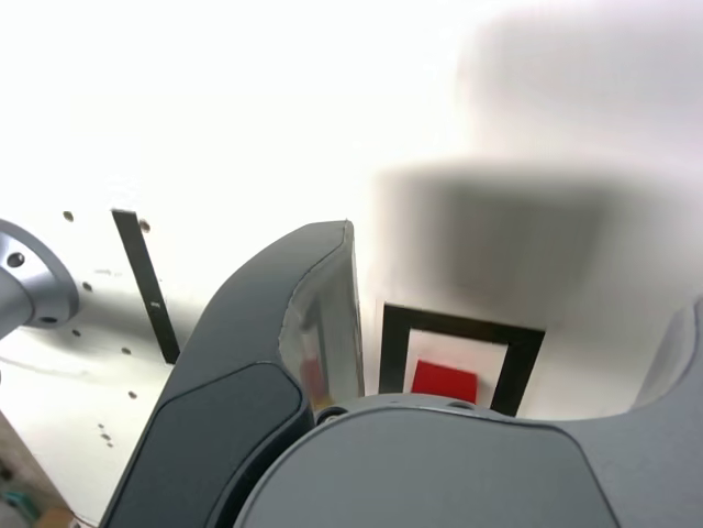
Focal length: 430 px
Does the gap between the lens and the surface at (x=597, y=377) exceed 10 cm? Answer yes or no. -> Yes.
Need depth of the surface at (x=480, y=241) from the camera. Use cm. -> The surface at (x=480, y=241) sits about 23 cm away.
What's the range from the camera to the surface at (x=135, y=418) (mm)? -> I'd estimate 446 mm.
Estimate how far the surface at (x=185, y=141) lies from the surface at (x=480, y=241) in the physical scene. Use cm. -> They're about 18 cm apart.
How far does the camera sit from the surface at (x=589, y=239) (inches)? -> Around 8 in.
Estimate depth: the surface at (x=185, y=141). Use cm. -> The depth is 25 cm.
